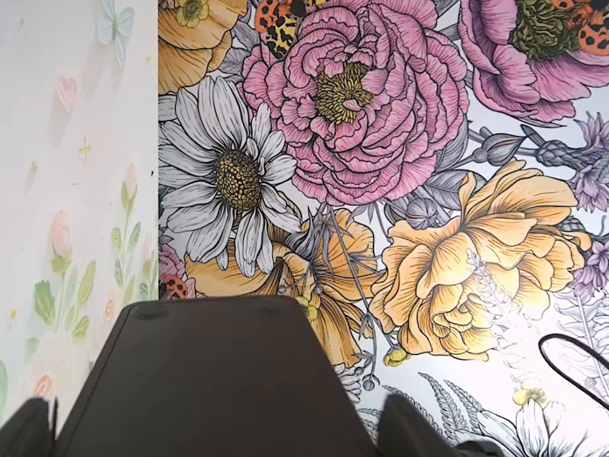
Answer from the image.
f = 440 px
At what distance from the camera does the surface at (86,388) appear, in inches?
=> 3.8 inches
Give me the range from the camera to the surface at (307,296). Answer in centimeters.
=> 84.1 centimeters
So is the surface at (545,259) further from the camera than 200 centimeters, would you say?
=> no
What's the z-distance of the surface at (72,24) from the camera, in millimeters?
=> 384 millimeters
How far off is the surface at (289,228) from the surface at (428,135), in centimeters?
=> 27.3 centimeters
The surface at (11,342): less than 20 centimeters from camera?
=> no
